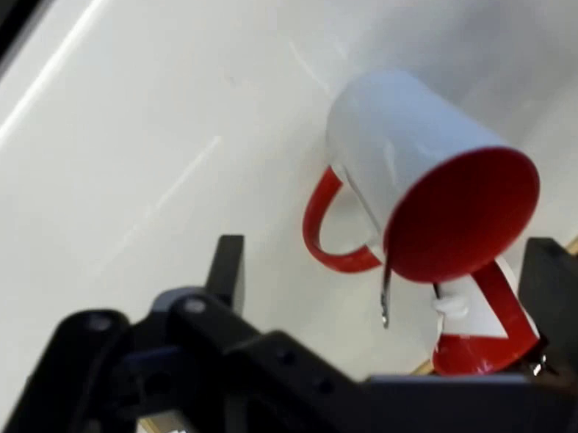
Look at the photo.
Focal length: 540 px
is the spot at pixel 358,266 closer than 0.2 metres to the camera
a. Yes
b. No
b
is the white counter near 100,178 closer than 0.1 metres to the camera
a. No
b. Yes
a
is the spot at pixel 459,78 closer than 0.7 metres to the camera
a. Yes
b. No
a
is the spot at pixel 119,197 closer than 0.67 metres to the camera
a. No
b. Yes
b
is the spot at pixel 153,177 closer than 0.71 metres to the camera
a. No
b. Yes
b
is the spot at pixel 45,183 closer than 0.42 metres to the camera
a. No
b. Yes
b
What distance separates the white counter near 100,178 from the spot at pixel 23,277?
a. 0.096 metres
b. 0.457 metres
c. 0.209 metres
a
Tell me the distance from the viewpoint to the spot at pixel 23,277.
a. 0.682 metres
b. 0.195 metres
c. 0.365 metres
d. 1.277 metres
c
